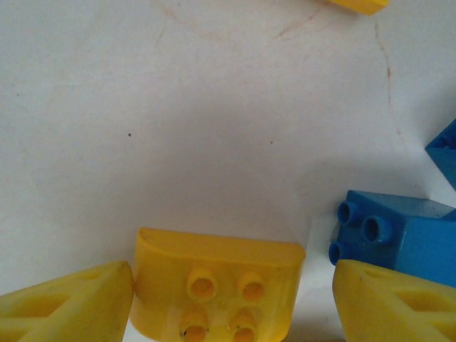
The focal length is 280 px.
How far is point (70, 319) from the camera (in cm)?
6.0
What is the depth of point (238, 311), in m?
0.088
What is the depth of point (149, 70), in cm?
9.3
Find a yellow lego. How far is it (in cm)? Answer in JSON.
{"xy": [206, 288], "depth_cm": 8.5}
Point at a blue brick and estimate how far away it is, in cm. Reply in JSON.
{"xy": [402, 234], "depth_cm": 8.2}
